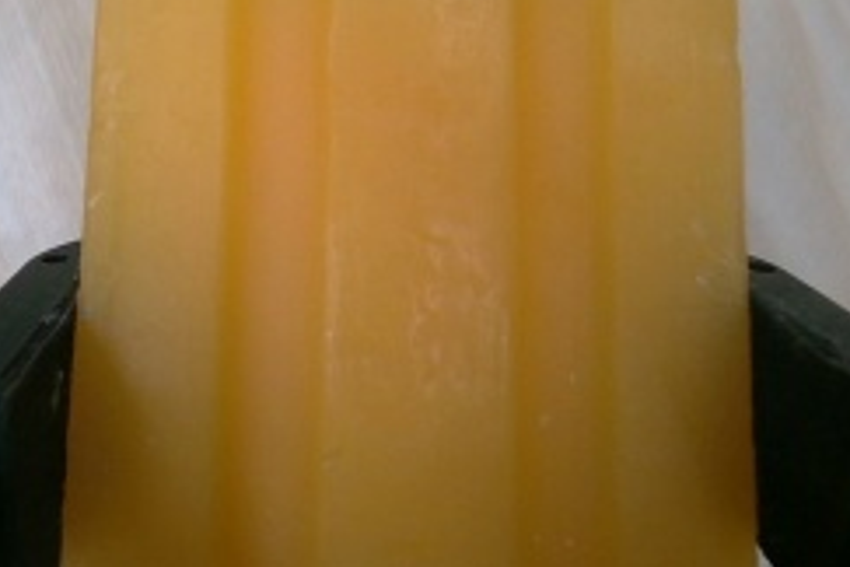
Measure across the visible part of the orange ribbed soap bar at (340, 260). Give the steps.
Physical size ≈ 6.7 cm
Endpoints: (82, 260), (743, 260)
Size in the image = 743 - 82 = 661 px
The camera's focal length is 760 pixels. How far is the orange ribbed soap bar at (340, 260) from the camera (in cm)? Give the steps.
Depth = focal length * physical size / size in the image = 760 * 6.7 / 661 = 7.7 cm
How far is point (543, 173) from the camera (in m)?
0.076
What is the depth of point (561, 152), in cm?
7.7
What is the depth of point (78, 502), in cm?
7.3
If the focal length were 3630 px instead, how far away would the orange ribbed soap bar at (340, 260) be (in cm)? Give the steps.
Depth = focal length * physical size / size in the image = 3630 * 6.7 / 661 = 36.8 cm
